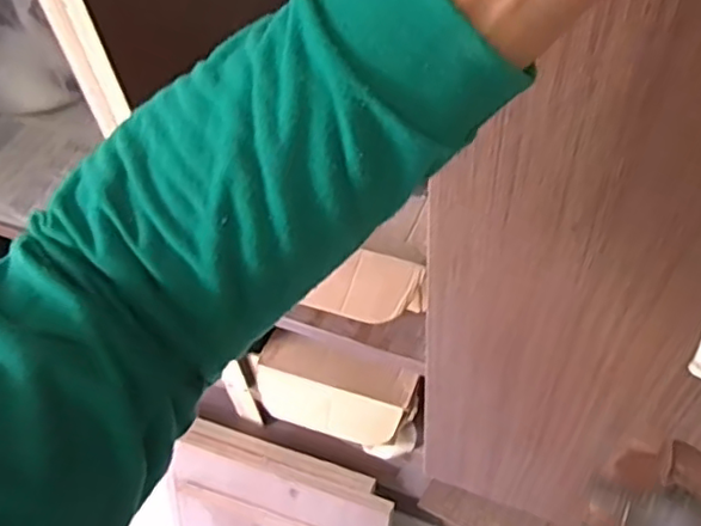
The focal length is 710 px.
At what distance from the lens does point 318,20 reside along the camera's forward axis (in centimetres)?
23.7

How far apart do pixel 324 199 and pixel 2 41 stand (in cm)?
82.2

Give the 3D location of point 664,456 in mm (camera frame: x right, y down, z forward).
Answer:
(153, 94, 325)

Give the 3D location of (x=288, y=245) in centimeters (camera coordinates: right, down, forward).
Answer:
(-2.3, -0.6, 27.8)

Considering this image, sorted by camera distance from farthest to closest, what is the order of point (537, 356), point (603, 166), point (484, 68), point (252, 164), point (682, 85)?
point (537, 356) > point (603, 166) > point (682, 85) > point (252, 164) > point (484, 68)

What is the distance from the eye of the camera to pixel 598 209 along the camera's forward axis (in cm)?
43.3

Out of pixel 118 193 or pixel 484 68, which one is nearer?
pixel 484 68

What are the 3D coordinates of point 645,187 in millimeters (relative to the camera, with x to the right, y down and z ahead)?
(174, -45, 400)

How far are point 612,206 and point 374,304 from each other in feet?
1.022

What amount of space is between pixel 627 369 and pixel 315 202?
0.376m

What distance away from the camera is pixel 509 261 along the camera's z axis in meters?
0.506

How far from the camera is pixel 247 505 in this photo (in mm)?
1005

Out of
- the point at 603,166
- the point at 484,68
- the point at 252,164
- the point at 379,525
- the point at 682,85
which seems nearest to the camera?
the point at 484,68

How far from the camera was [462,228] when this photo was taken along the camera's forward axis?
1.634ft

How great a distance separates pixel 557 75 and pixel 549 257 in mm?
151

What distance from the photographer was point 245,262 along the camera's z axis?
28.0cm

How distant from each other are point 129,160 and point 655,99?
25.8cm

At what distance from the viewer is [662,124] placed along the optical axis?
0.366 metres

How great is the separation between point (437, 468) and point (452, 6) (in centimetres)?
70.4

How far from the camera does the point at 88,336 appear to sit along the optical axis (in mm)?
269

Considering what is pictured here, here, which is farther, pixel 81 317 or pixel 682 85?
pixel 682 85

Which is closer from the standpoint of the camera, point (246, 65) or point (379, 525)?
point (246, 65)

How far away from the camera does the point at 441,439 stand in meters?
0.785
